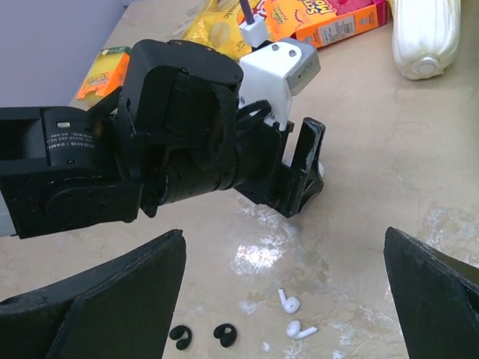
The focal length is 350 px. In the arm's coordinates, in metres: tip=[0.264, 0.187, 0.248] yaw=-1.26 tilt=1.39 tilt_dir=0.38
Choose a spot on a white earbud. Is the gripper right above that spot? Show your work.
White earbud: at (294, 331)
Going straight down, the gripper lands at: (371, 319)
Offset right in the picture ≈ -0.079 m
Offset up in the picture ≈ -0.009 m
Picture right, in the arm's axes = (cos(yaw), sin(yaw)) = (cos(-1.26), sin(-1.26)) = (0.306, -0.952)
Picture up, in the arm's axes = (-sin(yaw), cos(yaw)) = (0.952, 0.306)
Move = offset right · picture right + offset up · picture up = -0.079 · (0.306, -0.952) + (-0.009) · (0.952, 0.306) = (-0.033, 0.072) m
Target = tip + move = (0.264, 0.187) + (-0.033, 0.072) = (0.231, 0.259) m
Distance to move = √((-0.033)² + 0.072²) = 0.079 m
Lined up (within 0.02 m)? 0.079 ≥ 0.02, so no
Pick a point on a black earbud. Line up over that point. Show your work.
Black earbud: at (225, 333)
Going straight down, the gripper lands at: (371, 319)
Offset right in the picture ≈ -0.157 m
Offset up in the picture ≈ -0.008 m
Picture right, in the arm's axes = (cos(yaw), sin(yaw)) = (cos(-1.26), sin(-1.26)) = (0.306, -0.952)
Picture up, in the arm's axes = (-sin(yaw), cos(yaw)) = (0.952, 0.306)
Move = offset right · picture right + offset up · picture up = -0.157 · (0.306, -0.952) + (-0.008) · (0.952, 0.306) = (-0.056, 0.147) m
Target = tip + move = (0.264, 0.187) + (-0.056, 0.147) = (0.208, 0.334) m
Distance to move = √((-0.056)² + 0.147²) = 0.157 m
Lined up already (within 0.02 m)? 0.157 ≥ 0.02, so no
